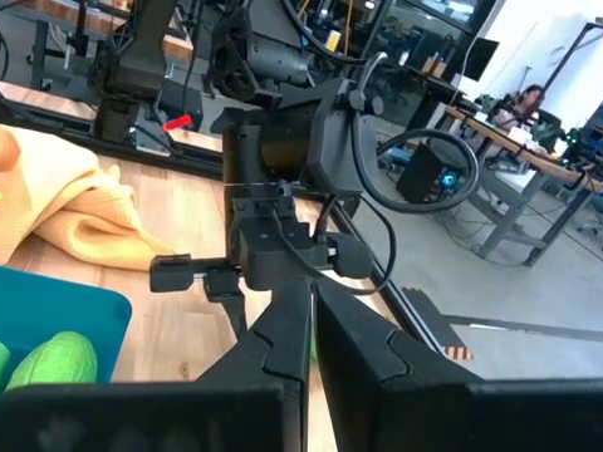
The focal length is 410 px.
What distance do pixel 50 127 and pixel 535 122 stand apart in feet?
11.439

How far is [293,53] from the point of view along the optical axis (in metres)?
0.325

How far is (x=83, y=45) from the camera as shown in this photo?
140.1 cm

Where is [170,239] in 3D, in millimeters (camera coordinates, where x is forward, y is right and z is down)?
(474, -155, 15)

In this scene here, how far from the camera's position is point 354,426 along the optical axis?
7.2 cm

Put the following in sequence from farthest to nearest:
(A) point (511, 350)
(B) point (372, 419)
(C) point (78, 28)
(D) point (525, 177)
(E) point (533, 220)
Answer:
(E) point (533, 220) > (D) point (525, 177) > (A) point (511, 350) > (C) point (78, 28) > (B) point (372, 419)

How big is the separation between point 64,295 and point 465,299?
261.2 cm

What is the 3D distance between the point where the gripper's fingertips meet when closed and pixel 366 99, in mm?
197

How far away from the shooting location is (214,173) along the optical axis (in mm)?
647

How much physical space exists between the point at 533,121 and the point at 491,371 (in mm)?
2140

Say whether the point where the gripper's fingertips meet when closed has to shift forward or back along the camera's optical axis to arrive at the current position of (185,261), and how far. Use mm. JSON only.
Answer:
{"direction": "forward", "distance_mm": 202}

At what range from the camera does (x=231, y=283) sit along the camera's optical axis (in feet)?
1.063

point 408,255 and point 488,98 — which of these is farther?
point 488,98

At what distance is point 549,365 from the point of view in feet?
7.611

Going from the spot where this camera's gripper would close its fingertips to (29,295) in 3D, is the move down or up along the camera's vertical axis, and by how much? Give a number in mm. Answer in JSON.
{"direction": "down", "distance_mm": 30}

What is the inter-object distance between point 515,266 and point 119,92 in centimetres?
349.1

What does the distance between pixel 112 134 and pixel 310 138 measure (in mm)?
423

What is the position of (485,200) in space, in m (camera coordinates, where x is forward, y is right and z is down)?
(3.473, 1.529, -0.216)

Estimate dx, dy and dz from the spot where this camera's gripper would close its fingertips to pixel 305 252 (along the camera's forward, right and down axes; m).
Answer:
(0.171, -0.003, 0.001)

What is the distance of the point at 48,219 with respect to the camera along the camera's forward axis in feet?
1.231

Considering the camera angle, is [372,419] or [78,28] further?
[78,28]

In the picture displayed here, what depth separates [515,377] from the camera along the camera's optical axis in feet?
6.900

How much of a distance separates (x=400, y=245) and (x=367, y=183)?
104.75 inches

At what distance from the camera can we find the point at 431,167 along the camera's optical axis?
3.433 metres

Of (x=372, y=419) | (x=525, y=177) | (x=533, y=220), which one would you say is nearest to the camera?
(x=372, y=419)

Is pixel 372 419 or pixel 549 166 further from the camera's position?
pixel 549 166

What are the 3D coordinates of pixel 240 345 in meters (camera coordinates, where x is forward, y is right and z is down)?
(0.069, -0.010, 0.020)
